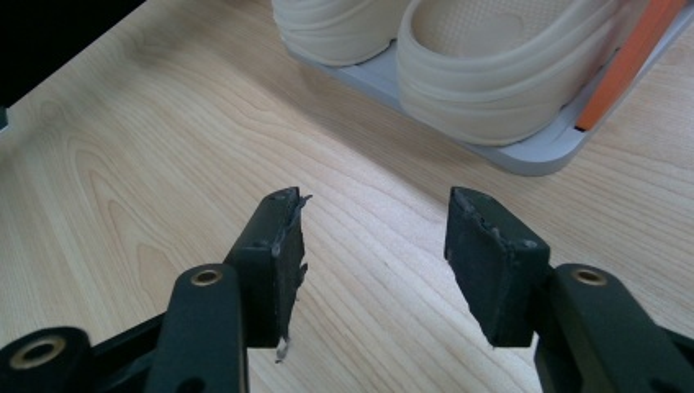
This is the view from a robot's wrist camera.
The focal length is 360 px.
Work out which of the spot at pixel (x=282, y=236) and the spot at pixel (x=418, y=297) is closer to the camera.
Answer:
The spot at pixel (x=282, y=236).
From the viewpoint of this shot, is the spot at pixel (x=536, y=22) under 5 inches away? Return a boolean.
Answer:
False
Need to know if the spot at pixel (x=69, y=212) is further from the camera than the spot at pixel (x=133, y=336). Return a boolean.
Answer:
True
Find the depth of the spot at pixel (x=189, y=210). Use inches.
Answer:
9.5 inches.
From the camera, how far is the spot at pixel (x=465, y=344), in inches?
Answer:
6.0 inches.
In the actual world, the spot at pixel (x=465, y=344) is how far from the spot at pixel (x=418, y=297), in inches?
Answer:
1.1 inches.
